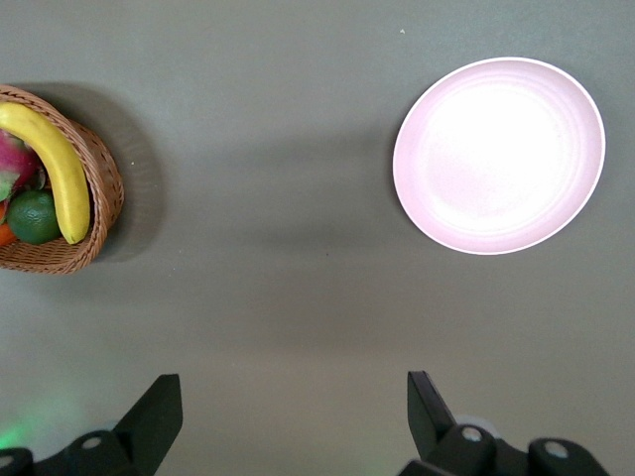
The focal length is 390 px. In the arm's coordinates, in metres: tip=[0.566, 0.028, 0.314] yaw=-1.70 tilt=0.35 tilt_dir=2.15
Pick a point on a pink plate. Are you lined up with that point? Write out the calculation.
Pink plate: at (498, 155)
Where the gripper would land: (378, 203)
Error right in the picture ≈ 0.122 m
Error up in the picture ≈ 0.059 m
Picture right, in the arm's axes = (cos(yaw), sin(yaw)) = (cos(-1.70), sin(-1.70)) = (-0.129, -0.992)
Picture up, in the arm's axes = (-sin(yaw), cos(yaw)) = (0.992, -0.129)
Move = error right × picture right + error up × picture up = 0.122 × (-0.129, -0.992) + 0.059 × (0.992, -0.129) = (0.043, -0.129) m
Target = tip + move = (0.566, 0.028) + (0.043, -0.129) = (0.609, -0.101) m
Length of the move = √(0.043² + (-0.129)²) = 0.136 m
Lined up (within 0.02 m)? 0.136 ≥ 0.02, so no
